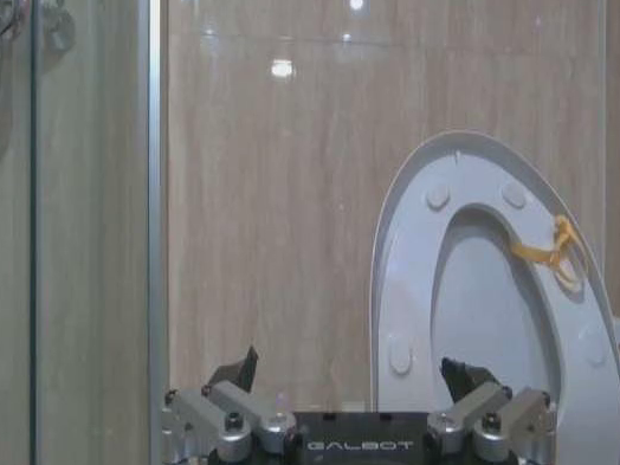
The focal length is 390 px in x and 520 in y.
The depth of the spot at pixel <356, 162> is 0.870 metres.
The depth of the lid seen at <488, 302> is 0.601 metres.
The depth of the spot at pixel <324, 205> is 0.867 metres.
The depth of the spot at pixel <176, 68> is 0.869 metres.
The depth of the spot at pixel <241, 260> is 0.859 metres.
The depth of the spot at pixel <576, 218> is 0.886 metres.
